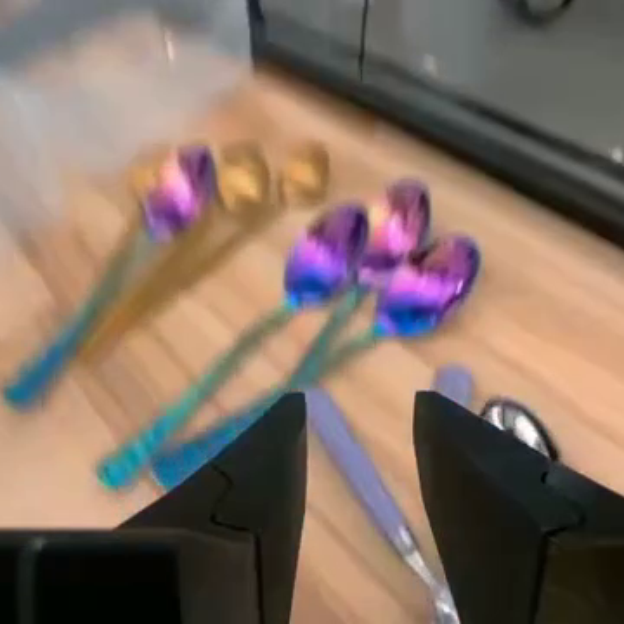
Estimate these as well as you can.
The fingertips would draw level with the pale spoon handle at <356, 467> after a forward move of thirteen centimetres.
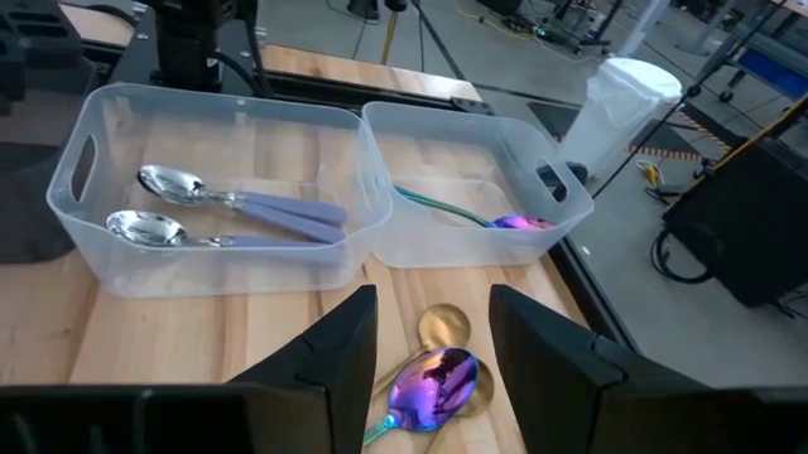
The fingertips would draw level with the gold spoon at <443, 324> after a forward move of seventeen centimetres.
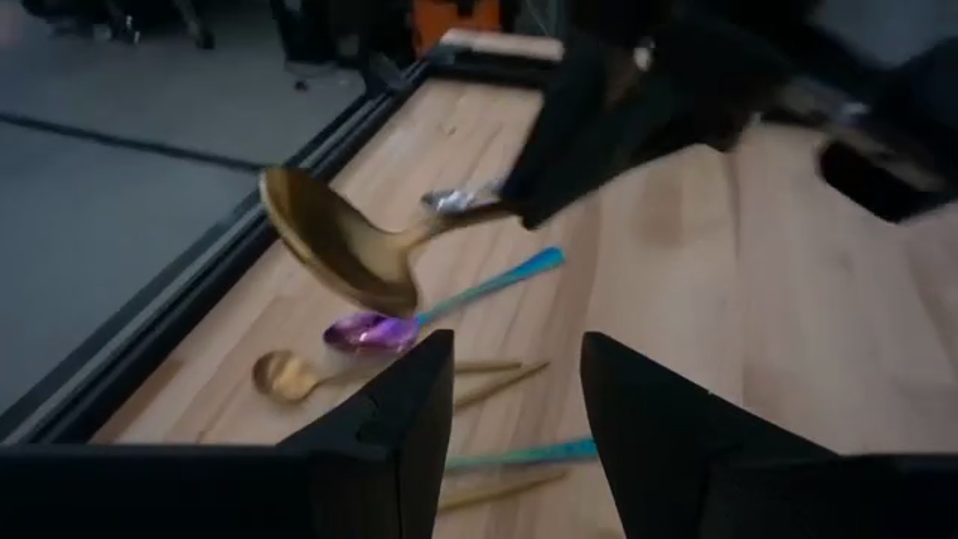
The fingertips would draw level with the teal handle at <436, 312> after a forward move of twenty-four centimetres.
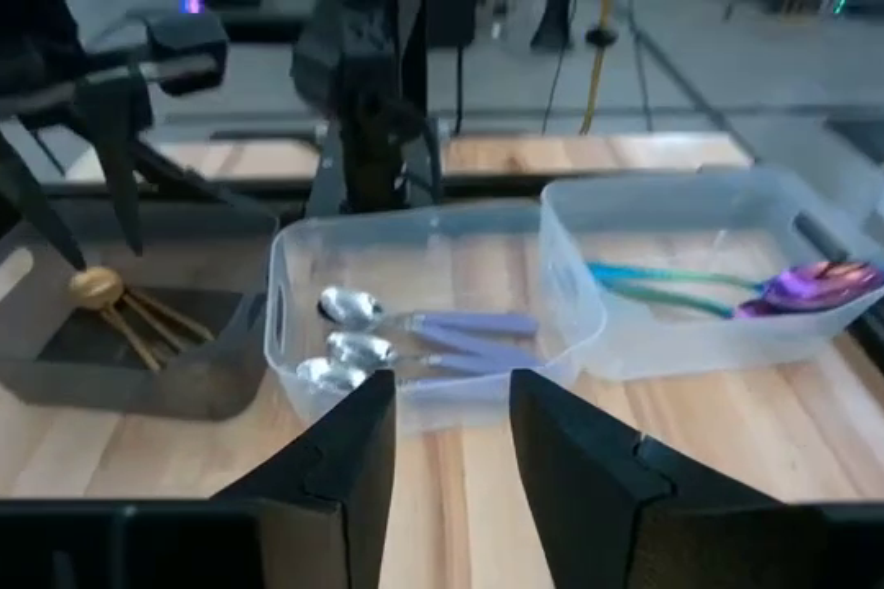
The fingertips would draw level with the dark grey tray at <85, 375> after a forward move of eighteen centimetres.
